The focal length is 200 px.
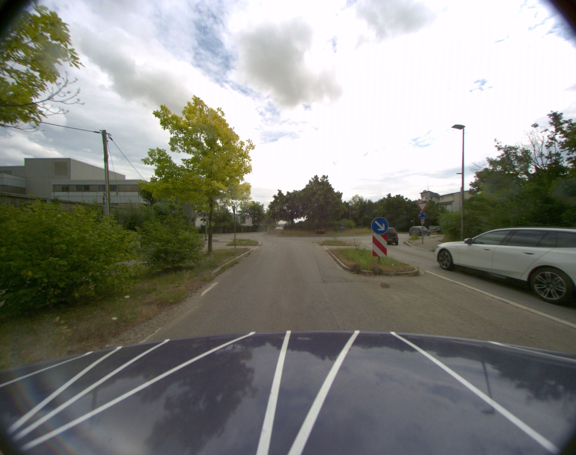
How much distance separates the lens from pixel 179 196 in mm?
8756

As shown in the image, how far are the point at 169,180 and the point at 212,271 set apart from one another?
459 centimetres

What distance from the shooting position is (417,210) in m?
48.8

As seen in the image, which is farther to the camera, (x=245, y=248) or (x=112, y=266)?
(x=245, y=248)

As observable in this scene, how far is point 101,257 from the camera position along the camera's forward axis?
372 cm

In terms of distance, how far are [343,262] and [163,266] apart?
6.32m

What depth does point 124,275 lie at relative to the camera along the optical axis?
4291 mm

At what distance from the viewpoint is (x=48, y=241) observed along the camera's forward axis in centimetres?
338

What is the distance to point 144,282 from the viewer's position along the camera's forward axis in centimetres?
603

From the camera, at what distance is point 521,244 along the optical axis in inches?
198

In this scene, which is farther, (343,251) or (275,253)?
(275,253)

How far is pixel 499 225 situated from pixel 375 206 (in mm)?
48558

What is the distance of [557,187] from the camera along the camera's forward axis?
7274 millimetres

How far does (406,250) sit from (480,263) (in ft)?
24.9

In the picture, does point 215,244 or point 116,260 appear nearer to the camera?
point 116,260

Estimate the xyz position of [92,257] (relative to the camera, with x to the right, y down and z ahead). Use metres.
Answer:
(-3.48, 0.50, 3.59)

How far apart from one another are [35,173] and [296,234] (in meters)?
71.0

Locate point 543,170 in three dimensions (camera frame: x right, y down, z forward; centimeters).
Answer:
(1127, -263, 896)

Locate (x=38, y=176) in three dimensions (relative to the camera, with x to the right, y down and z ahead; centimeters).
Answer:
(-6397, -1360, 5162)

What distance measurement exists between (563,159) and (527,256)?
24.9 feet

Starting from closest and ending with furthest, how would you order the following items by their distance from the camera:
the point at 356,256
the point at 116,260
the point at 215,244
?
the point at 116,260, the point at 356,256, the point at 215,244

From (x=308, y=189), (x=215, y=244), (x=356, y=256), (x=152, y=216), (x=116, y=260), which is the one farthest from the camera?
(x=308, y=189)

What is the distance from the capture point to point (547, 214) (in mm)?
7815
